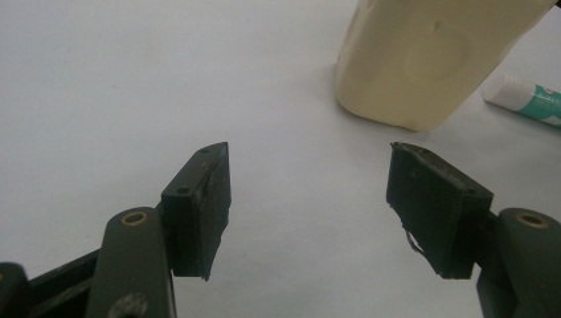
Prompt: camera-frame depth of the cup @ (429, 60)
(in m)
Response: 0.160 metres

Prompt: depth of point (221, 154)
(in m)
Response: 0.091 metres

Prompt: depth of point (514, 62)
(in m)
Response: 0.314 metres

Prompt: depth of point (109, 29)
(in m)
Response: 0.222 metres

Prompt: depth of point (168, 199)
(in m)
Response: 0.068 metres

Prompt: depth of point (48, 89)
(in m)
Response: 0.178 metres

